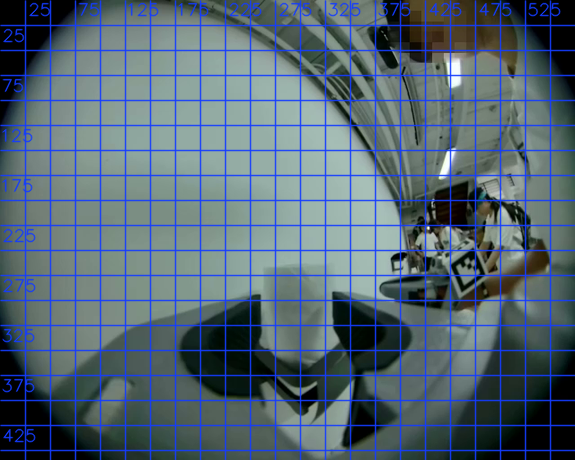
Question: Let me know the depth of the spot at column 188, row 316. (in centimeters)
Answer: roughly 4.7 centimeters

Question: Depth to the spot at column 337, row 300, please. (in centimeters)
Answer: roughly 8.4 centimeters

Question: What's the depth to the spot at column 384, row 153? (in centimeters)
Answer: roughly 174.6 centimeters

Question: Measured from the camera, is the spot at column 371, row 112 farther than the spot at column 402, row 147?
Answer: nope

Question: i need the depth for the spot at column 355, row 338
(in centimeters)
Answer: roughly 6.1 centimeters

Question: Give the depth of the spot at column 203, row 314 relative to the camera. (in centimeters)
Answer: roughly 5.2 centimeters

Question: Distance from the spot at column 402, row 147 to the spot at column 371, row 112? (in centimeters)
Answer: roughly 96.1 centimeters

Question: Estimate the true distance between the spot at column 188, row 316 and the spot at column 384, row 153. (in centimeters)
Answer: roughly 259.3 centimeters

